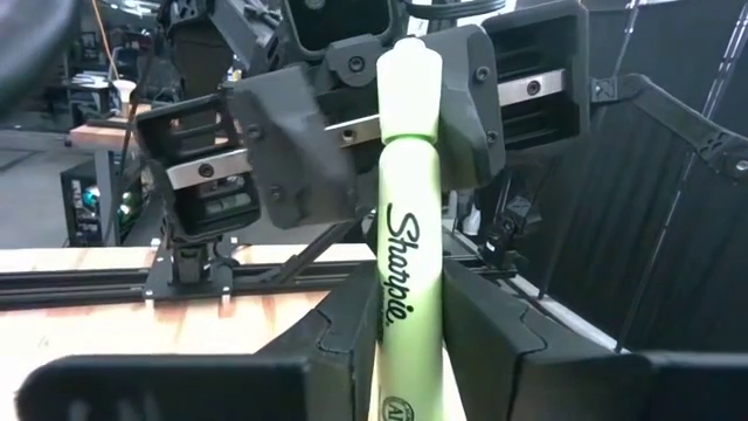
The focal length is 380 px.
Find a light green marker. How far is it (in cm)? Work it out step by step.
Location: (402, 234)
Edge pixels: (377, 230), (440, 229)
Size in the image = √((440 − 377)² + (230 − 229)²) = 63 px
True size ≈ 1.7 cm
Depth = focal length × true size / size in the image = 380 × 1.7 / 63 = 10.3 cm
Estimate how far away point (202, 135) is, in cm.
16.8
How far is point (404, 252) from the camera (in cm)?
9.9
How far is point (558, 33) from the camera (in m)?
0.159
